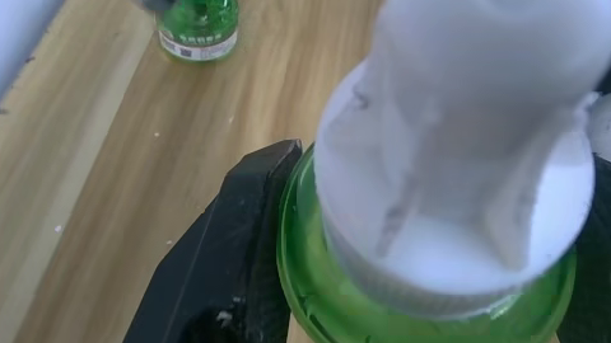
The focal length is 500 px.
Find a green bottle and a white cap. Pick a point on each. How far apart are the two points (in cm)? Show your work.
Green bottle: pixel (199, 28), depth ≈ 27.7 cm
White cap: pixel (442, 216), depth ≈ 5.8 cm
Difference in the image plane ≈ 11.6 cm
Depth difference = 27.7 − 5.8 = 21.9 cm
Distance = √(difference in the image plane² + depth difference²) = √(11.6² + 21.9²) = 24.8 cm
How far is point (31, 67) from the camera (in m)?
0.273
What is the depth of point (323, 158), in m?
0.063
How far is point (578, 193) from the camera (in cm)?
6.4
